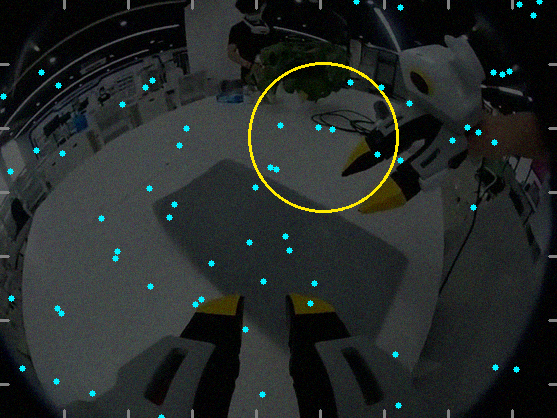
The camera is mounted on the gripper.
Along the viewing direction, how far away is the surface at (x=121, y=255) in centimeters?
22 cm.
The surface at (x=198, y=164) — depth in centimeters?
38 cm.
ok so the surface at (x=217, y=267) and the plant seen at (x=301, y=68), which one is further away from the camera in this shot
The plant seen at (x=301, y=68).
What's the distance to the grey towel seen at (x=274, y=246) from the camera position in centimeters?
24 cm.
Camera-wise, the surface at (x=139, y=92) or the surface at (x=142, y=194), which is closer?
The surface at (x=142, y=194).
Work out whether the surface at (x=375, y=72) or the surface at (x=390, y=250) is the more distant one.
The surface at (x=375, y=72).
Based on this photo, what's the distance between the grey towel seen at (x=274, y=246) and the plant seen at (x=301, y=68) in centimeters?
59 cm.
